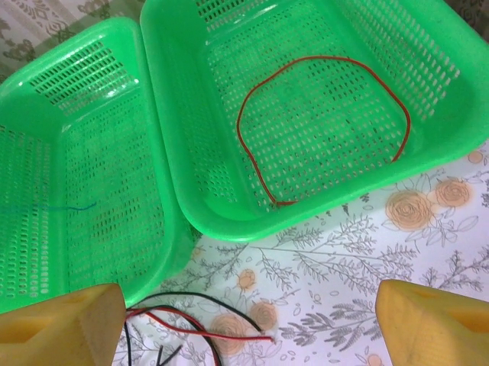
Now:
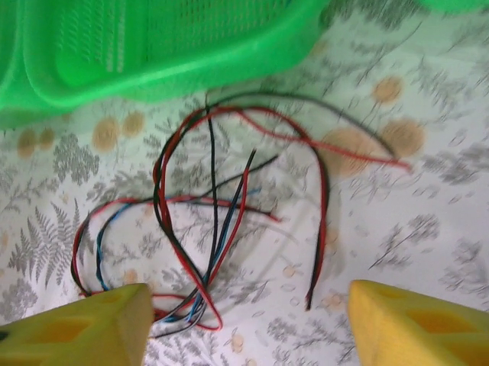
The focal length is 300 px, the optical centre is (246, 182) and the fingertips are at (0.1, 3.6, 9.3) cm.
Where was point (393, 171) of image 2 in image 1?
[263, 343]
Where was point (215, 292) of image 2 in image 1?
out of view
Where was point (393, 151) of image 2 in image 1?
[259, 327]
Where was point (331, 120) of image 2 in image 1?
[214, 308]
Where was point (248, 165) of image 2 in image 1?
[159, 359]
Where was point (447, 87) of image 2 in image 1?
[282, 272]
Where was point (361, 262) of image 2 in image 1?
out of view
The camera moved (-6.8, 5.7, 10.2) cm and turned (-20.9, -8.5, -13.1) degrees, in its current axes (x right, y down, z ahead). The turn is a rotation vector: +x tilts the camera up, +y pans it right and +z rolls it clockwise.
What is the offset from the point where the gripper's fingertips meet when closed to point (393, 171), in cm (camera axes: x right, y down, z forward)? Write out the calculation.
In image 1: (263, 343)
Lens distortion: small
Corrected for the turn = (263, 343) rotated by (20.9, 8.5, 13.1) degrees = (282, 227)
Parallax in x = 282 − 393 = -111 px
Pixels from centre = 282 − 246 = 36 px
Depth = (focal length × move right − pixels from centre × move ahead) / parallax = (300 × (-6.8) − 36 × 10.2) / (-111) = (-2040 − 367.2) / (-111) = -2407.2 / (-111) = 21.7 cm
Right of the camera = (x − centre x) × depth / focal length = (393 − 246) × 21.7 / 300 = 10.6 cm
Down from the camera = (y − centre y) × depth / focal length = (171 − 182) × 21.7 / 300 = -0.8 cm
Offset = (right, down, depth) − fingertips = (10.6, -0.8, 21.7) − (0.1, 3.6, 9.3) = (10.5, -4.4, 12.4) cm
If I closed now, would that point be between the fingertips? no
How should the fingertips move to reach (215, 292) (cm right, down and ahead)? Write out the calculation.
In image 1: out of view, so can't triangulate
Depth by eye ≈ 25.8 cm
Right of the camera = (x − centre x) × depth / focal length = (215 − 246) × 25.8 / 300 = -2.7 cm
Down from the camera = (y − centre y) × depth / focal length = (292 − 182) × 25.8 / 300 = 9.5 cm
Offset = (right, down, depth) − fingertips = (-2.7, 9.5, 25.8) − (0.1, 3.6, 9.3) = (-2.8, 5.9, 16.5) cm
If I closed now, would that point be between the fingertips? no
